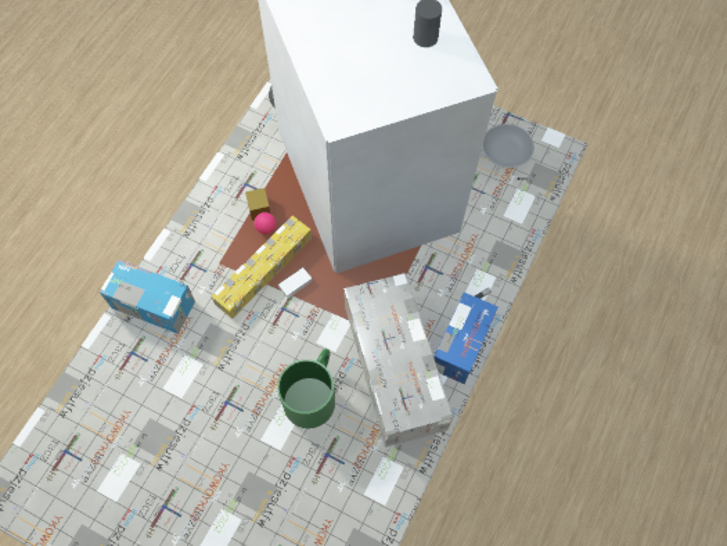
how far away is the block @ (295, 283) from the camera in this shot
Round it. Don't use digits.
one hundred thirty-two centimetres
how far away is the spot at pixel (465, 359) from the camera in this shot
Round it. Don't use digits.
one hundred twenty-one centimetres
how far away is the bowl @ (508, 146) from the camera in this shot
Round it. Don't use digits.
one hundred forty-six centimetres
